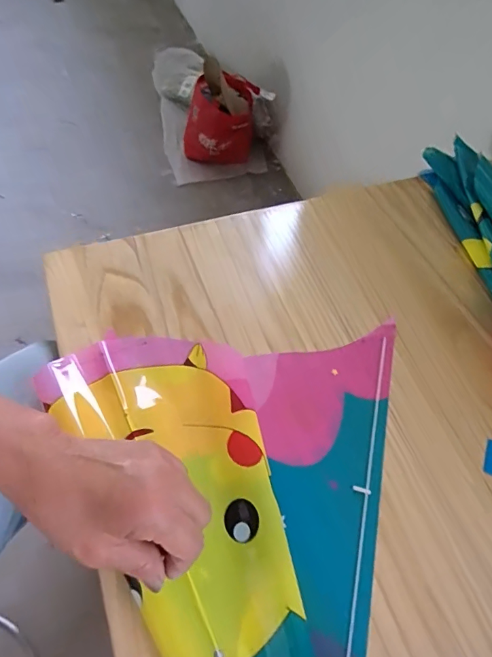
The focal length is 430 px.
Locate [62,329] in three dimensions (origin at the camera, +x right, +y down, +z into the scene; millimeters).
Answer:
(-216, 1, 509)

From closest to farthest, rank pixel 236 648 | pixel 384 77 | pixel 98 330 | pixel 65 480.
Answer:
pixel 65 480, pixel 236 648, pixel 98 330, pixel 384 77

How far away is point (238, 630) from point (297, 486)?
0.432 ft

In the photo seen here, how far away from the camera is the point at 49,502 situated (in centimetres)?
25.8

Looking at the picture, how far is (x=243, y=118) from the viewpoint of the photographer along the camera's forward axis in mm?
1266

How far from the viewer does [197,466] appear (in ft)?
1.41

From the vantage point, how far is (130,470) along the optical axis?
0.904ft

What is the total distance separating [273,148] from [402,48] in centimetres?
45.8

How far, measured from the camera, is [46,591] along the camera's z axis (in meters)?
0.81

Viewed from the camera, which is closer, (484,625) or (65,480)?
(65,480)

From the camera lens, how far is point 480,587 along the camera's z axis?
40.3 centimetres

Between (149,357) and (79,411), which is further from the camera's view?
(149,357)

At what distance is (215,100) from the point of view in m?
1.25

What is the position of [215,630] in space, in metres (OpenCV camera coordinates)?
(-0.025, 0.245, 0.351)

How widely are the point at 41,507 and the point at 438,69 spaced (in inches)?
60.55

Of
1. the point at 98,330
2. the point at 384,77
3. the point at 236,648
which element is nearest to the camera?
the point at 236,648

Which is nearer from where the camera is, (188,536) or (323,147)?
(188,536)

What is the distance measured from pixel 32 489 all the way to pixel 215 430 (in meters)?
0.21

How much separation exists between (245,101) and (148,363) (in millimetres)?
1064

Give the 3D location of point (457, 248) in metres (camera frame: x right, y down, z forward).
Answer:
(0.303, -0.114, 0.617)

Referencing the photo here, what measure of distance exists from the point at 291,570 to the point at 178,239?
0.41m

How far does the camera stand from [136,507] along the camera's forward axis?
0.26 m

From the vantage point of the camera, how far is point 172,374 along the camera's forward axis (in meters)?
0.48
